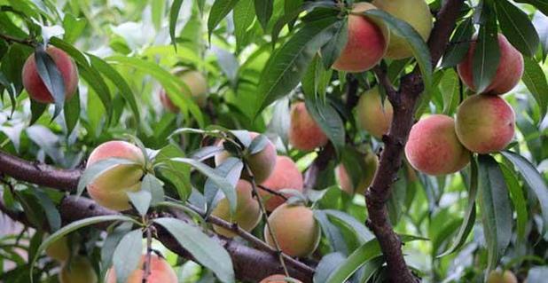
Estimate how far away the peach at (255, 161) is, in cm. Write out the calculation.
Edges: (216, 141), (274, 167)
True span: about 7.1 cm
Span in pixels = sqrt((274 - 216)^2 + (167 - 141)^2) = 64 px
Focal length: about 2280 px
Distance from the camera = focal length * true span / span in pixels = 2280 * 7.1 / 64 = 252.9 cm
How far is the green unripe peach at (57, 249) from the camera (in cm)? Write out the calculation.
Edges: (62, 237), (62, 262)
True span: about 3.1 cm
Span in pixels = 262 - 237 = 25 px
Distance from the camera = focal length * true span / span in pixels = 2280 * 3.1 / 25 = 282.7 cm
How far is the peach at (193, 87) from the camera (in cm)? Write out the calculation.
Edges: (159, 91), (208, 91)
True span: about 6.5 cm
Span in pixels = 208 - 159 = 49 px
Distance from the camera = focal length * true span / span in pixels = 2280 * 6.5 / 49 = 302.4 cm
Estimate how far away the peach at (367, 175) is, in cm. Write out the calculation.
Edges: (334, 169), (376, 169)
True span: about 5.4 cm
Span in pixels = 376 - 334 = 42 px
Distance from the camera = focal length * true span / span in pixels = 2280 * 5.4 / 42 = 293.1 cm
